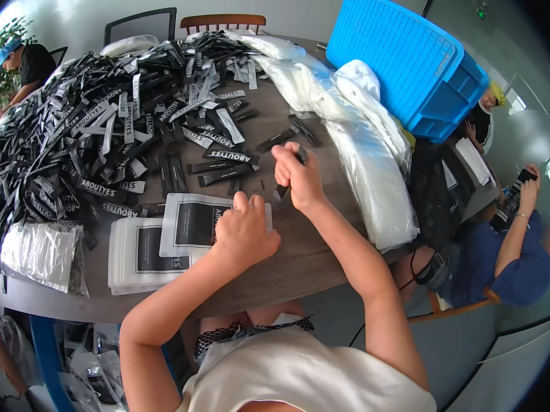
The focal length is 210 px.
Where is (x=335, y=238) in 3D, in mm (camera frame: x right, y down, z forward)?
(96, 52, 322)

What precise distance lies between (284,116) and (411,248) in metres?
0.46

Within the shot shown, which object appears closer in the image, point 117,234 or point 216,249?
point 216,249

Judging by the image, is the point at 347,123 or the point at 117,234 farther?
the point at 347,123

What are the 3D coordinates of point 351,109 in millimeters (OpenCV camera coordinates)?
(184, -227, 441)

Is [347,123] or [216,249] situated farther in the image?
[347,123]

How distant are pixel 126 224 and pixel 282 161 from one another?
296mm

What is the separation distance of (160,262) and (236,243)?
14.9 centimetres

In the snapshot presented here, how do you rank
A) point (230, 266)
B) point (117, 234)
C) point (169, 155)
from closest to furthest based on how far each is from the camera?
point (230, 266), point (117, 234), point (169, 155)

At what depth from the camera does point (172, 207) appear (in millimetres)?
348

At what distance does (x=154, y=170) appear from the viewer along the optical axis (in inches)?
14.95

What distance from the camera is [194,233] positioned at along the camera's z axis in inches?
13.15

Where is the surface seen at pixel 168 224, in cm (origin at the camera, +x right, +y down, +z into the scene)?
(-18.4, 3.3, 33.4)

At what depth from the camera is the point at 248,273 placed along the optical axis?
333 millimetres

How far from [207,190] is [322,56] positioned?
3.217 feet

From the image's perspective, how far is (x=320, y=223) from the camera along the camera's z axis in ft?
1.04

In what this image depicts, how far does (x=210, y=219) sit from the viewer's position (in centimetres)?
35.5

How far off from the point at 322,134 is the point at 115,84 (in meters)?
0.60

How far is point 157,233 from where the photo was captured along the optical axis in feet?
1.07

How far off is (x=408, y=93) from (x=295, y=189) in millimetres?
530

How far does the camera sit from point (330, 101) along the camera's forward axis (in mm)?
449

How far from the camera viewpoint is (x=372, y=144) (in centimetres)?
41.6

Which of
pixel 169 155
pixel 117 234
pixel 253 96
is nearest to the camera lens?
pixel 117 234
